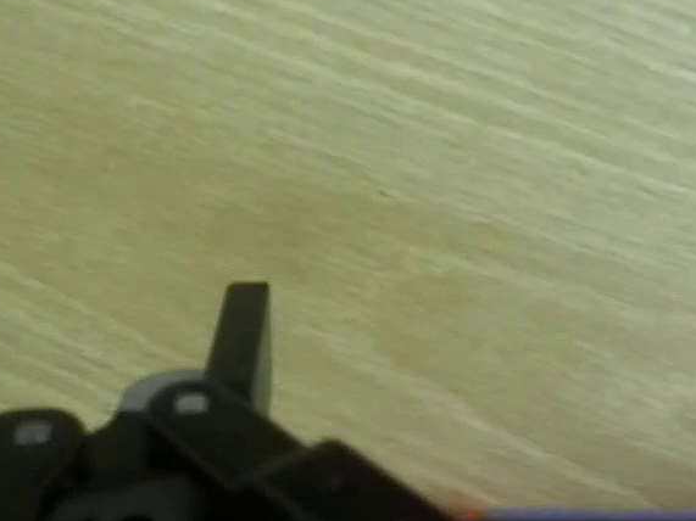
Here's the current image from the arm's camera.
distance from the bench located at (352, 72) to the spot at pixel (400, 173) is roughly 2.7 cm
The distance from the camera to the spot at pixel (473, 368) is 22.9 cm.
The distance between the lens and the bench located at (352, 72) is 21.5 cm.
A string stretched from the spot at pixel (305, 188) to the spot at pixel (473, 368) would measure 6.3 cm.
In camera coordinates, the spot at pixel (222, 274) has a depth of 22.5 cm.
